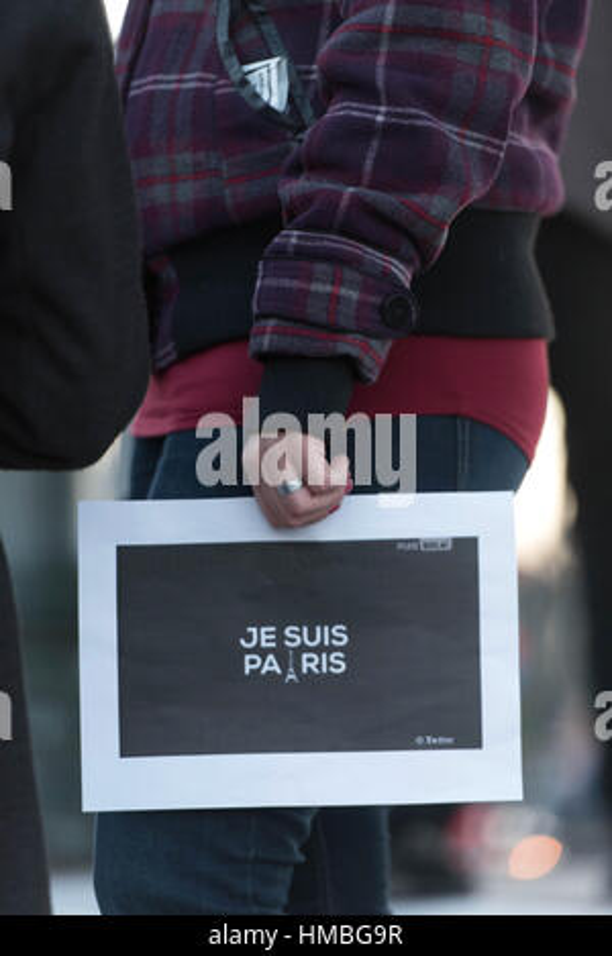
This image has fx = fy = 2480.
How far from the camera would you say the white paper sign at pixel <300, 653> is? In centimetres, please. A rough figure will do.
It's about 170 cm away.
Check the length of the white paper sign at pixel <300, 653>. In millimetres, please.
I make the white paper sign at pixel <300, 653> about 301 mm.
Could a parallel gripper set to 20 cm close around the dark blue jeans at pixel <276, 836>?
no
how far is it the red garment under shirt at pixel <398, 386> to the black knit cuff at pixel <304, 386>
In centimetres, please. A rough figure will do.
11 cm
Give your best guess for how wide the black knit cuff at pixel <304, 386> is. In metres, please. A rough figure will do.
About 0.06 m across.
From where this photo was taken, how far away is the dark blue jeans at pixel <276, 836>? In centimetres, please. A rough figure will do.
173 cm or so.
